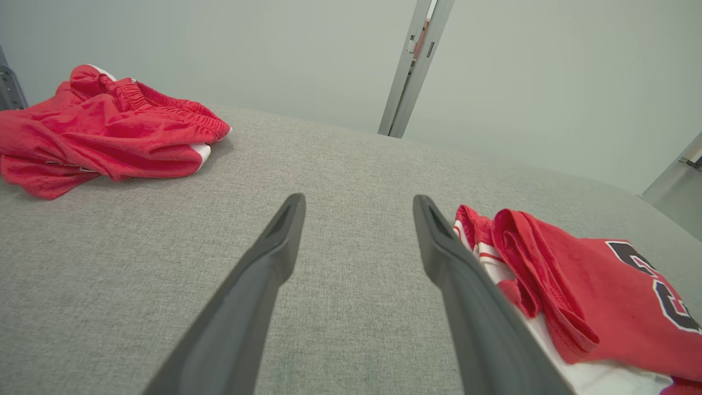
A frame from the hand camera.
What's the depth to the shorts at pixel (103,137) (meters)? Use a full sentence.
The shorts at pixel (103,137) sits 0.209 m from the camera.

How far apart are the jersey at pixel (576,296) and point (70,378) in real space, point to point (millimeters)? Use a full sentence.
A straight line from the jersey at pixel (576,296) to point (70,378) would be 326 mm long.

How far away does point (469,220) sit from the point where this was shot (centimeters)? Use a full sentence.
In this image, the depth of point (469,220) is roughly 25.2 cm.

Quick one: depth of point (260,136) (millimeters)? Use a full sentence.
Point (260,136) lies at roughly 340 mm from the camera.

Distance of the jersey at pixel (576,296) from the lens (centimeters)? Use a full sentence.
The jersey at pixel (576,296) appears at a camera distance of 19.8 cm.

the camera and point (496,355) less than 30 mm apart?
no

